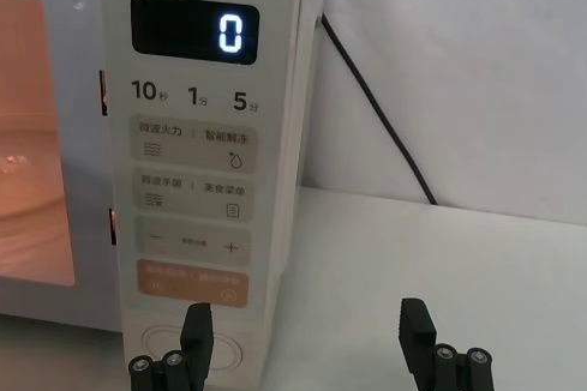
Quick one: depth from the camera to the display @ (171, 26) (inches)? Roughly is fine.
Approximately 8 inches.
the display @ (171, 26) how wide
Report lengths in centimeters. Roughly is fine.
I'd estimate 2 centimeters.
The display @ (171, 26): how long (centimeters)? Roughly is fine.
5 centimeters, roughly.
